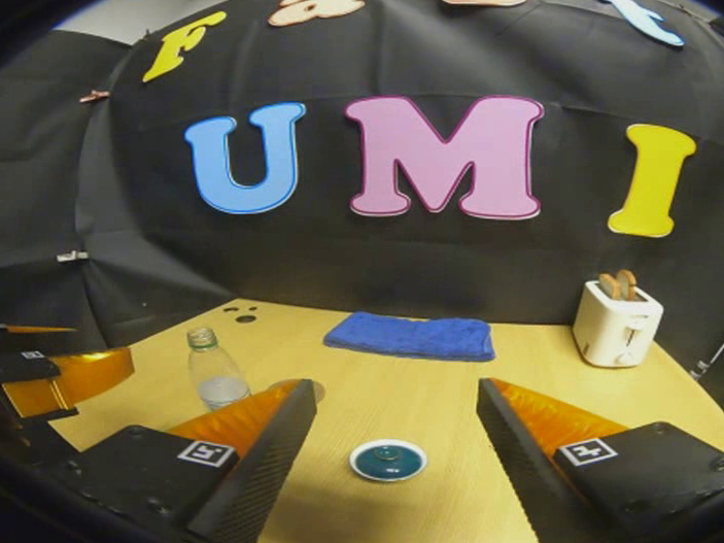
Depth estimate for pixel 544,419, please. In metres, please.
~0.094m.
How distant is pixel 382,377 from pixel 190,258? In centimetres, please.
~69.5cm.
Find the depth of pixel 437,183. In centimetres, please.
~64.0cm.
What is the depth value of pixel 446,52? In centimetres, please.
~52.5cm.
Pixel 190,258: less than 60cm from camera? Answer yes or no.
No.
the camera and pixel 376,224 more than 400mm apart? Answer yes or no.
Yes.
